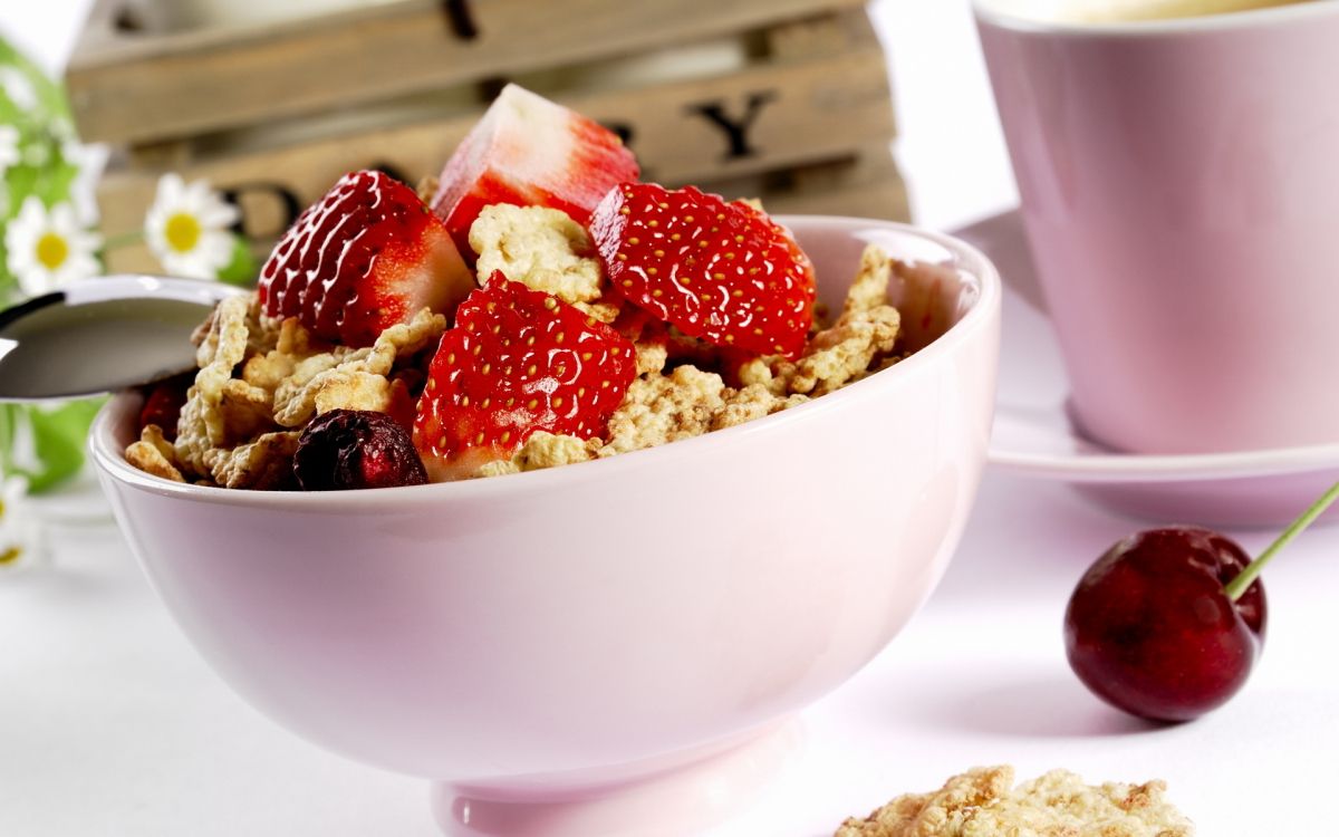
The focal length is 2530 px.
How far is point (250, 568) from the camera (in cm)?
30.1
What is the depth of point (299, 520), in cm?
29.3
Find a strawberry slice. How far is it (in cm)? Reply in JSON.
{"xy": [516, 376], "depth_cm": 31.1}
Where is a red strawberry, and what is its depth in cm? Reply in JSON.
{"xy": [705, 267], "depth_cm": 32.6}
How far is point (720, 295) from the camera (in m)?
0.325
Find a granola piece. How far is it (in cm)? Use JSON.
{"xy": [353, 373], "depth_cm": 31.8}
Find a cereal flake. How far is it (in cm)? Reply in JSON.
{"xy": [538, 252], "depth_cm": 33.1}
